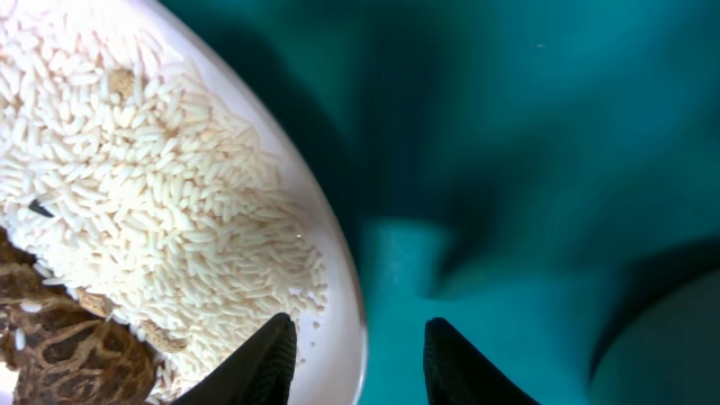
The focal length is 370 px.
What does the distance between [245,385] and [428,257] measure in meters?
0.055

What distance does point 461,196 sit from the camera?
0.090 meters

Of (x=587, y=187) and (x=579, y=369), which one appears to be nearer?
(x=587, y=187)

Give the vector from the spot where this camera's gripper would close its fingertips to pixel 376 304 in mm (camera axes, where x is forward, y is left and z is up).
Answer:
(11, -5, 5)

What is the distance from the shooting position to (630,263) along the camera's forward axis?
3.68 inches

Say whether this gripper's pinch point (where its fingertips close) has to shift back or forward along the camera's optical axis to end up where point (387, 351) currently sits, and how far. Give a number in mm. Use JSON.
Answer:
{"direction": "forward", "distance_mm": 18}

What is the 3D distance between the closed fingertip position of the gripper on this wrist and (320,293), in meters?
0.015

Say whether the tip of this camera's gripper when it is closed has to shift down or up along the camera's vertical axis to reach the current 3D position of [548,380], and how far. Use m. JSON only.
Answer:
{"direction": "down", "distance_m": 0.022}

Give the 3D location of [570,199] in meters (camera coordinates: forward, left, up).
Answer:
(0.088, -0.051, 0.001)

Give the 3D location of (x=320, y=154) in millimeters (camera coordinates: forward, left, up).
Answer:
(88, 10, 12)

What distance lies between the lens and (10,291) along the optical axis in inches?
3.48

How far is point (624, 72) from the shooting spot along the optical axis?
0.075 m

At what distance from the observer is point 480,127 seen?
0.083 m

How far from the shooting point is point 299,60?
8.1 cm

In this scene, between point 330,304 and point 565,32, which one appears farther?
point 330,304

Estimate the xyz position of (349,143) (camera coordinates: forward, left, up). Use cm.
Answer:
(8.6, 0.3, 1.4)

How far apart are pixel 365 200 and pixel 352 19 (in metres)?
0.041

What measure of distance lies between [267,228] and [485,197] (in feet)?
0.178

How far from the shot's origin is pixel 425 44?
7.7 centimetres

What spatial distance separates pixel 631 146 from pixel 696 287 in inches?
1.53

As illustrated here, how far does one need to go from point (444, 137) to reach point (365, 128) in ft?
0.061

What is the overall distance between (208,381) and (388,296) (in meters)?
0.055

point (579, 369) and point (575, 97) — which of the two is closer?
point (575, 97)

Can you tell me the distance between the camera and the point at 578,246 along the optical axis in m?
0.093

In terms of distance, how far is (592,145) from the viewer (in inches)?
3.24
